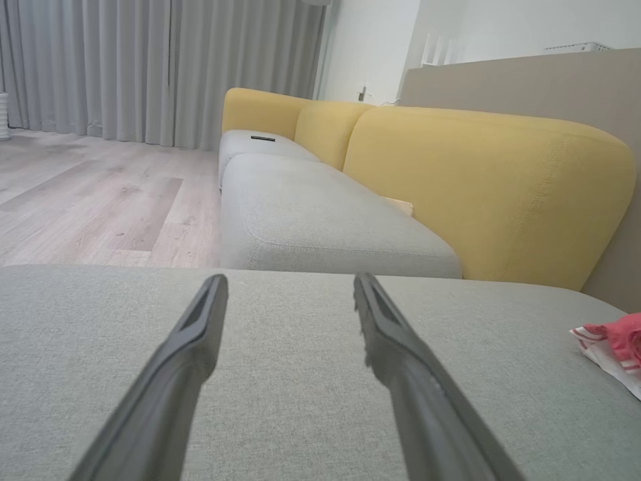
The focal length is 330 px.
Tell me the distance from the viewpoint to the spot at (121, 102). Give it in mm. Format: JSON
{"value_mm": 3137}
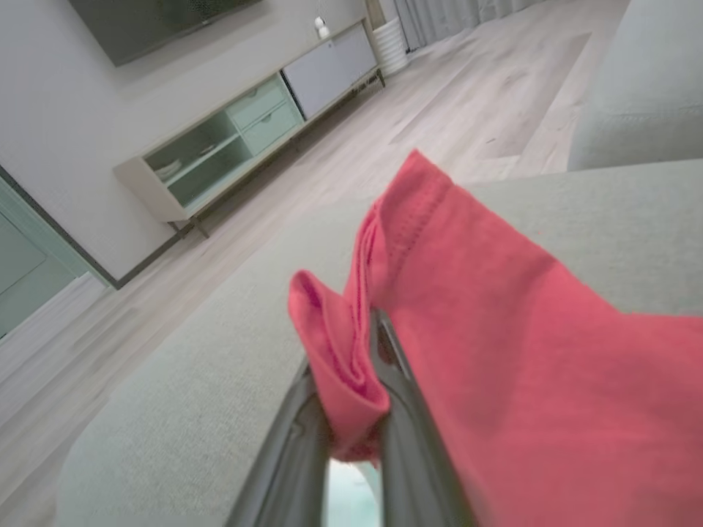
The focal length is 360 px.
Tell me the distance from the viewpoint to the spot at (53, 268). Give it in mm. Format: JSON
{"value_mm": 2298}
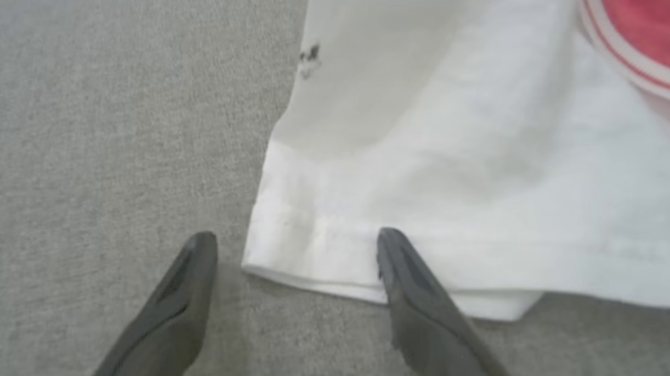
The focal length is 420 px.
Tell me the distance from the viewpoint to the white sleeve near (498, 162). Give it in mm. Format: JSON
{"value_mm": 110}
